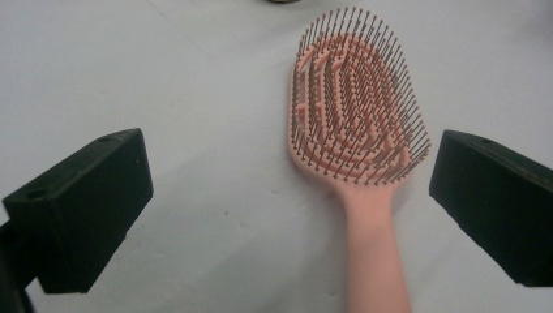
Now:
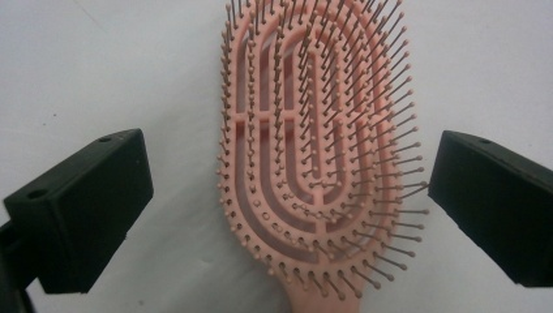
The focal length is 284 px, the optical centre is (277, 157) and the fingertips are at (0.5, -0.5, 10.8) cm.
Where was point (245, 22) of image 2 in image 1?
[305, 58]
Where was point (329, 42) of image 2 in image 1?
[357, 70]
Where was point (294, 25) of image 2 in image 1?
[336, 59]
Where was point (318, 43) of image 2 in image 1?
[351, 69]
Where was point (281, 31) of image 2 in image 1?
[328, 62]
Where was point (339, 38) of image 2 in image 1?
[363, 68]
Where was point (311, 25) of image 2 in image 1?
[346, 60]
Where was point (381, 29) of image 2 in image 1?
[390, 67]
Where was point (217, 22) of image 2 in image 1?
[284, 63]
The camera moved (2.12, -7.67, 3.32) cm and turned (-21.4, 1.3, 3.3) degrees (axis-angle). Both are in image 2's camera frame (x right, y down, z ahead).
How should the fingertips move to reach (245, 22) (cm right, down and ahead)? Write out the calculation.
Same point in image 1: (305, 58)
Lens distortion: small
Without the rotation = (305, 58) rotated by (21.4, -1.3, -3.3) degrees = (294, -88)
Shift in y = -88 - 22 = -110 px
Pixels from centre = -88 - 157 = -245 px
Depth = (focal length × move down - pixels from centre × move ahead) / shift = (284 × (-7.67) - (-245) × 3.32) / (-110) = (-2178.28 - (-813.4)) / (-110) = -1364.88 / (-110) = 12.4 cm
Right of the camera = (x - centre x) × depth / focal length = (245 - 277) × 12.4 / 284 = -1.4 cm
Down from the camera = (y - centre y) × depth / focal length = (22 - 157) × 12.4 / 284 = -5.9 cm
Offset = (right, down, depth) - fingertips = (-1.4, -5.9, 12.4) - (0.5, -0.5, 10.8) = (-1.9, -5.4, 1.6) cm
Is that point where the fingertips would close? no
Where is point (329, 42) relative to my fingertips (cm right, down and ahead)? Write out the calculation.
Same point in image 1: (357, 70)
Lens distortion: small
Without the rotation = (357, 70) rotated by (21.4, -1.3, -3.3) degrees = (357, -73)
Shift in y = -73 - 42 = -115 px
Pixels from centre = -73 - 157 = -230 px
Depth = (focal length × move down - pixels from centre × move ahead) / shift = (284 × (-7.67) - (-230) × 3.32) / (-115) = (-2178.28 - (-763.6)) / (-115) = -1414.68 / (-115) = 12.3 cm
Right of the camera = (x - centre x) × depth / focal length = (329 - 277) × 12.3 / 284 = 2.3 cm
Down from the camera = (y - centre y) × depth / focal length = (42 - 157) × 12.3 / 284 = -5.0 cm
Offset = (right, down, depth) - fingertips = (2.3, -5.0, 12.3) - (0.5, -0.5, 10.8) = (1.8, -4.5, 1.5) cm
Is that point where the fingertips would close? no
